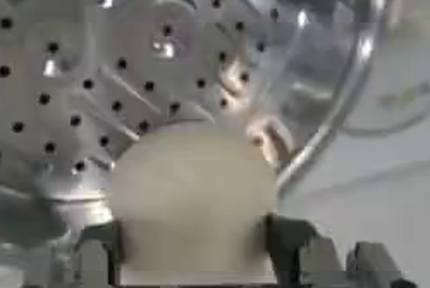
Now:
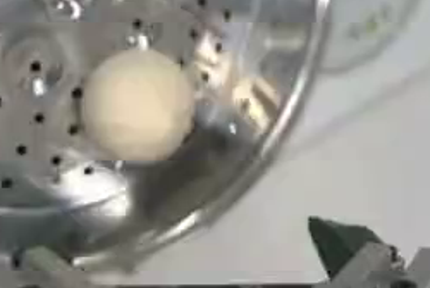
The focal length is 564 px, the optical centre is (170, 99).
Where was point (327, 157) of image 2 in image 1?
[328, 218]
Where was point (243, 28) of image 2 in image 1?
[274, 64]
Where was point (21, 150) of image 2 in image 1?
[17, 127]
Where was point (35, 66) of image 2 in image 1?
[52, 46]
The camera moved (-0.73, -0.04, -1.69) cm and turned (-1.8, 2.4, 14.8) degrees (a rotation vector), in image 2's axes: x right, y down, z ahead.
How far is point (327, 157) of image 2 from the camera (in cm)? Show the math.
In image 1: (328, 218)
Lens distortion: small
With the camera's turn undone = (328, 218) rotated by (1.8, -2.4, -14.8) degrees = (325, 158)
Shift in x = 325 − 327 = -2 px, too small to triangulate
Depth ≈ 63.0 cm
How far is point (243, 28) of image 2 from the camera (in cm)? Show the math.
In image 1: (274, 64)
Lens distortion: small
With the camera's turn undone = (274, 64) rotated by (1.8, -2.4, -14.8) degrees = (236, 24)
Shift in x = 236 − 243 = -7 px, too small to triangulate
Depth ≈ 40.6 cm
